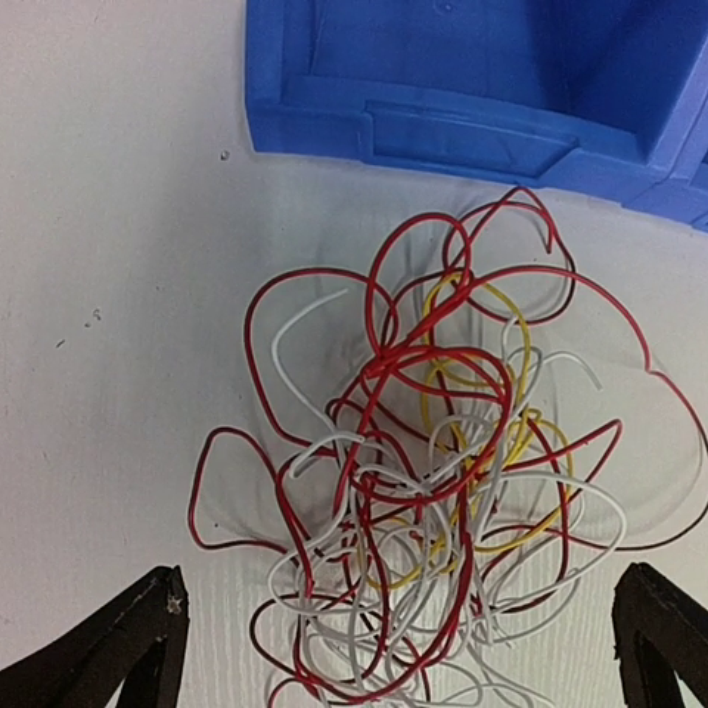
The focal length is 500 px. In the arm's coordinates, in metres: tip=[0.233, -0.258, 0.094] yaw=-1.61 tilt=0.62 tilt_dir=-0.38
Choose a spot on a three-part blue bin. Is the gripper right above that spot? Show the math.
Three-part blue bin: pixel (637, 103)
Where the gripper would land: (344, 518)
Error right in the image ≈ 0.096 m
Error up in the image ≈ 0.151 m
Image right, in the arm's axes = (cos(yaw), sin(yaw)) = (cos(-1.61), sin(-1.61)) = (-0.039, -0.999)
Image up, in the arm's axes = (-sin(yaw), cos(yaw)) = (0.999, -0.039)
Move = error right × image right + error up × image up = 0.096 × (-0.039, -0.999) + 0.151 × (0.999, -0.039) = (0.147, -0.102) m
Goal = tip + move = (0.233, -0.258) + (0.147, -0.102) = (0.380, -0.360) m
Distance to move = √(0.147² + (-0.102)²) = 0.179 m
Lined up (within 0.02 m)? 0.179 ≥ 0.02, so no
